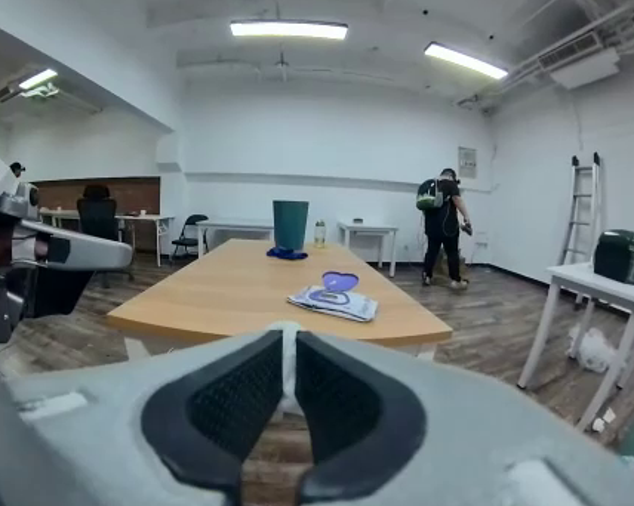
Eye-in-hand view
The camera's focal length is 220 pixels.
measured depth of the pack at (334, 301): 1.9 feet
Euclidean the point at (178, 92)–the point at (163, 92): 1.4 feet
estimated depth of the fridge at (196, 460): No fridge in this image
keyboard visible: No
